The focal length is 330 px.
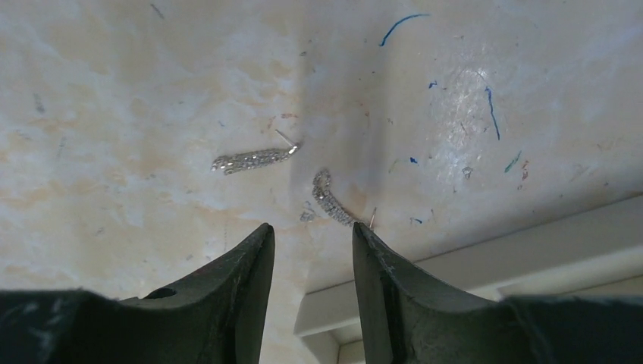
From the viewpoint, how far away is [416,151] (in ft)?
0.503

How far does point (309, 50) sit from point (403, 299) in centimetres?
11.0

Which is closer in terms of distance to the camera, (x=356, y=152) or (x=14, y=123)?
(x=356, y=152)

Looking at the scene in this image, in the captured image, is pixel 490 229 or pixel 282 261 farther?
pixel 282 261

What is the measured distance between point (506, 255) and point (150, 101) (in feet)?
0.621

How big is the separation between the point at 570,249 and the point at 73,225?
0.280 m

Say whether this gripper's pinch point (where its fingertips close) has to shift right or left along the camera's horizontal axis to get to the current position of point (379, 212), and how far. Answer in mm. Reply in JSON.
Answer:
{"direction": "right", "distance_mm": 34}

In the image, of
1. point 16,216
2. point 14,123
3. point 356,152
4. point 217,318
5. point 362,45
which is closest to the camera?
point 217,318

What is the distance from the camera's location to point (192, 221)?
194 millimetres

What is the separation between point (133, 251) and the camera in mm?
214

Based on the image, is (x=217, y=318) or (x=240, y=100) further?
(x=240, y=100)

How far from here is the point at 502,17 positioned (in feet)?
0.406

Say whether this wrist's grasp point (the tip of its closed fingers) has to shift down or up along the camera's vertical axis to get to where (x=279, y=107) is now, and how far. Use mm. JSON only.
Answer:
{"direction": "up", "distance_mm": 56}

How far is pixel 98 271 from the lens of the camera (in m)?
0.229

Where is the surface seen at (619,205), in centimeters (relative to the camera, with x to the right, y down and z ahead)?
(13.5, 1.0, 14.7)

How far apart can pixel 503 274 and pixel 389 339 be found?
0.331 feet

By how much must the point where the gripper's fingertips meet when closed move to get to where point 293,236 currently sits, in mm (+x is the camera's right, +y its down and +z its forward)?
(-12, 10, 39)

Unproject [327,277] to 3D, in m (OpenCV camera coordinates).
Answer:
(0.004, 0.056, 0.198)

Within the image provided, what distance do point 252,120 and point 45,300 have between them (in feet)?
0.437

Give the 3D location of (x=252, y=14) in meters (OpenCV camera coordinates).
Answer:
(-0.029, -0.071, 0.137)

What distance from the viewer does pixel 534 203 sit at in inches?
6.15

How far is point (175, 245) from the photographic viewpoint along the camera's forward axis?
20.5 cm

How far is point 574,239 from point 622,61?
7.4 cm

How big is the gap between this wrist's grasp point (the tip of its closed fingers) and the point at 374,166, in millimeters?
43

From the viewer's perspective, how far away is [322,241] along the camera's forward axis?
0.186m

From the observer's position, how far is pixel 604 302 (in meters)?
0.033

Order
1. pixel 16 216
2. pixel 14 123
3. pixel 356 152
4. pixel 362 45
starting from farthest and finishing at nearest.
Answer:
pixel 16 216
pixel 14 123
pixel 356 152
pixel 362 45
